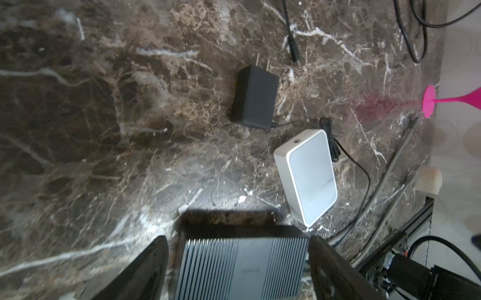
how wide the black wall adapter @ (253, 97) is?
Approx. 4.0 centimeters.

What distance separates the black wall adapter @ (253, 97) from the camera?
Approx. 15.1 centimeters.

